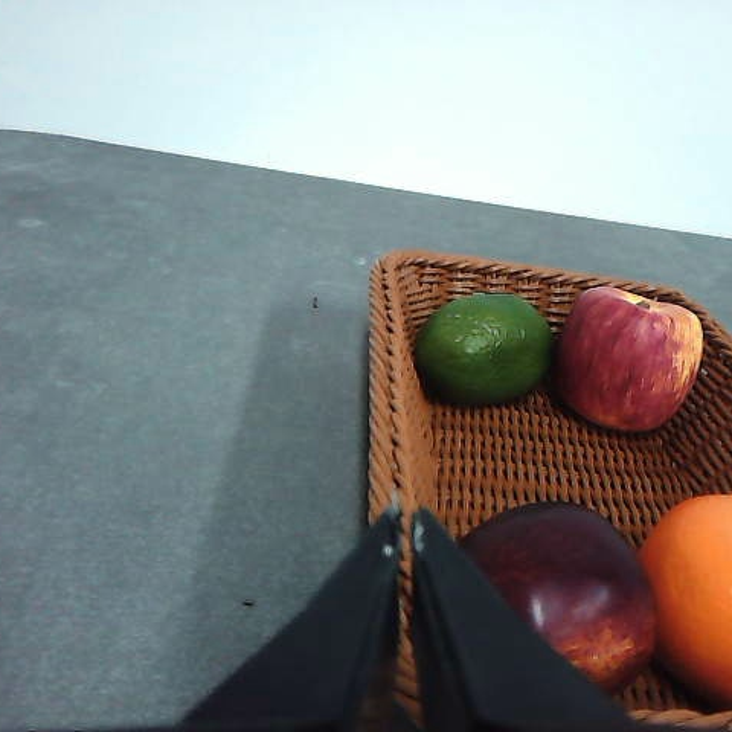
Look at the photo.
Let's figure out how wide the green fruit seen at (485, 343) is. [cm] approximately 7.2cm
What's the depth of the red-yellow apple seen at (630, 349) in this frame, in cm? approximately 33.6cm
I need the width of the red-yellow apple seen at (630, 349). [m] approximately 0.068m
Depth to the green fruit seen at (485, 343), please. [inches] approximately 13.3in
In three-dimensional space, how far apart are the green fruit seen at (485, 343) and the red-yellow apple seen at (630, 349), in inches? approximately 2.7in
